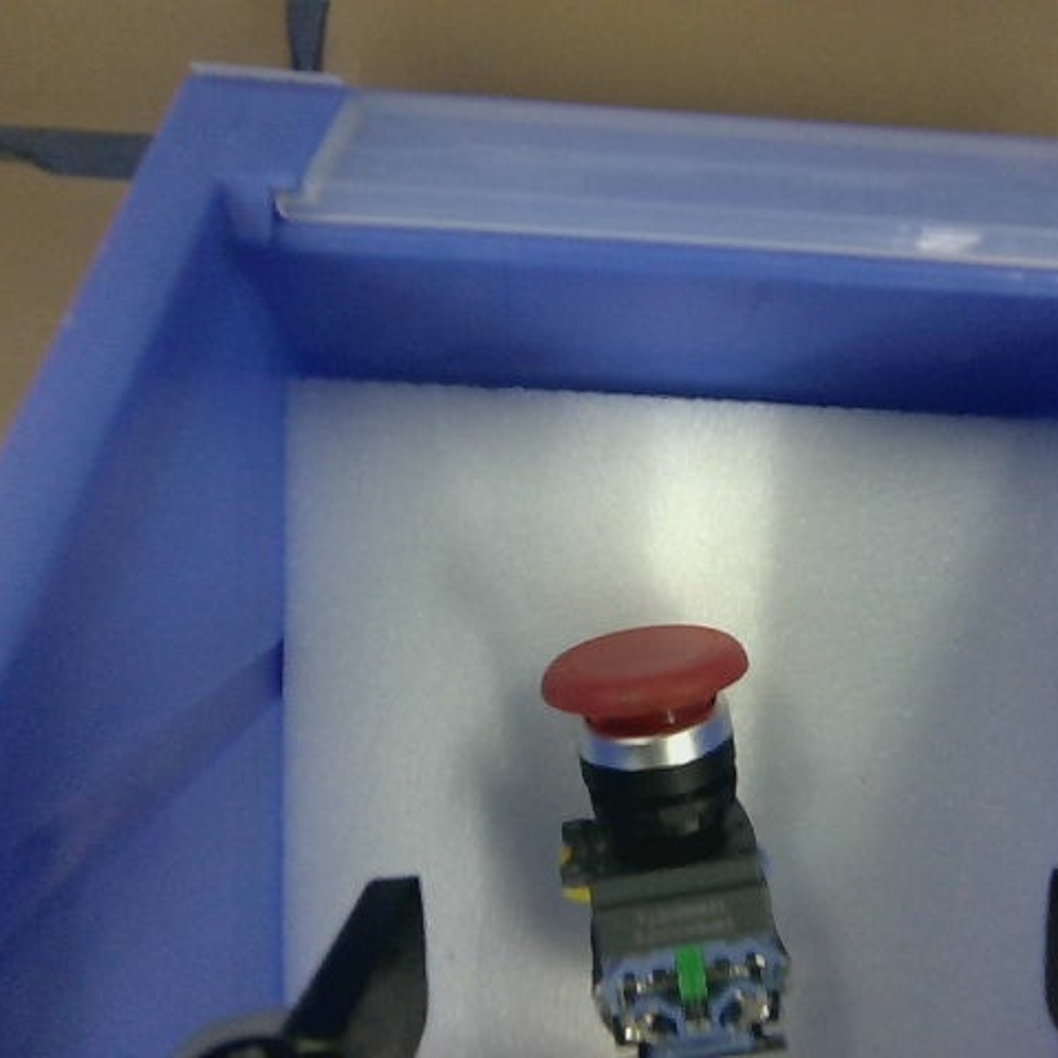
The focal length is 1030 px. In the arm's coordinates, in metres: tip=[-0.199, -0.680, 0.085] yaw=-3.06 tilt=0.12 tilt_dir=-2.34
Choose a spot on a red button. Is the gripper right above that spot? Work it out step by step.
Red button: at (655, 827)
Where the gripper would land: (708, 844)
Gap right in the picture ≈ -0.010 m
Gap up in the picture ≈ 0.004 m
Picture right, in the arm's axes = (cos(yaw), sin(yaw)) = (cos(-3.06), sin(-3.06)) = (-0.997, -0.082)
Picture up, in the arm's axes = (-sin(yaw), cos(yaw)) = (0.082, -0.997)
Move = gap right × picture right + gap up × picture up = -0.010 × (-0.997, -0.082) + 0.004 × (0.082, -0.997) = (0.010, -0.003) m
New position = tip + move = (-0.199, -0.680) + (0.010, -0.003) = (-0.189, -0.683) m
Length of the move = √(0.010² + (-0.003)²) = 0.010 m
Lined up (within 0.02 m)? 0.010 < 0.02, so yes
